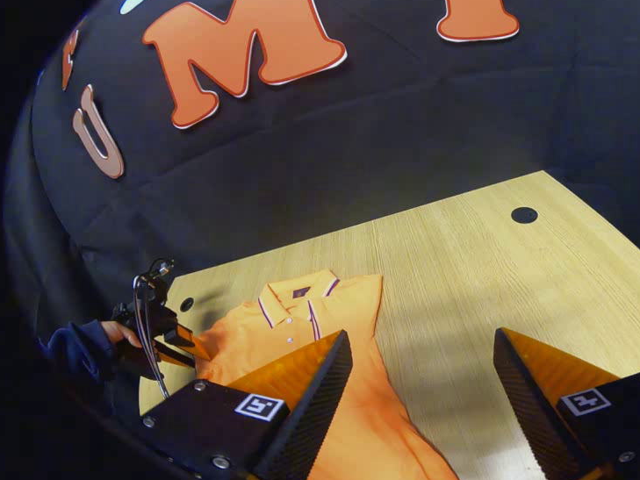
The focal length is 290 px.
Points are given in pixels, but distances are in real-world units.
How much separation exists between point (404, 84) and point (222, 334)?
625mm

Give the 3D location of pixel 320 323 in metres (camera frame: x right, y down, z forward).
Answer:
(-0.006, 0.154, 0.448)

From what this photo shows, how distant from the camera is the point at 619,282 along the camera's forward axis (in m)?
0.225

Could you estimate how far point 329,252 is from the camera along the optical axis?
61.1cm

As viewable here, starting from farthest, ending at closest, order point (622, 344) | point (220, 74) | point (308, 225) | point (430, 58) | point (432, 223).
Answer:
point (308, 225)
point (432, 223)
point (220, 74)
point (430, 58)
point (622, 344)

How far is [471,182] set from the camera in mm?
536

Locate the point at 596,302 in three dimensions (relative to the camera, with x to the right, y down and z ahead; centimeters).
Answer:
(35.8, 11.2, 23.3)

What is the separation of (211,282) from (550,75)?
3.140ft

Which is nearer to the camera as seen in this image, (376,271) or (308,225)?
(376,271)

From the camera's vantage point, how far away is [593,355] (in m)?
0.189

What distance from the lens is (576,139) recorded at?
0.393m

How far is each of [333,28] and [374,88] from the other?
141 mm

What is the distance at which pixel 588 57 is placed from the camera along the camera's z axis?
238mm

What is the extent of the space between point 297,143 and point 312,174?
8.0cm

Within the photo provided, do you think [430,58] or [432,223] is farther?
[432,223]

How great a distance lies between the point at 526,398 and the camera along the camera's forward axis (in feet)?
0.228

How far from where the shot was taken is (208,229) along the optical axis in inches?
26.73

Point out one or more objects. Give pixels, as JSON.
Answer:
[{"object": "shirt", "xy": [369, 440]}]
